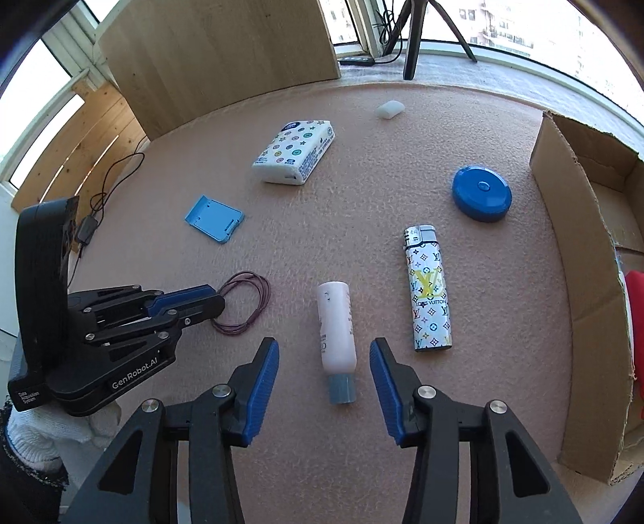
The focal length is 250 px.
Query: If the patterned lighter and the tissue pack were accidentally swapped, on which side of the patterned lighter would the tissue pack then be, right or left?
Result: right
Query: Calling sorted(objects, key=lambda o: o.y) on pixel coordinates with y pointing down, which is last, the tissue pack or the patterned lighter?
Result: the patterned lighter
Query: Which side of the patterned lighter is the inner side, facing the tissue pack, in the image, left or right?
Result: left
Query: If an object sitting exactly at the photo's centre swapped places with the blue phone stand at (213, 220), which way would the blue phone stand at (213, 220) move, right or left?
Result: right
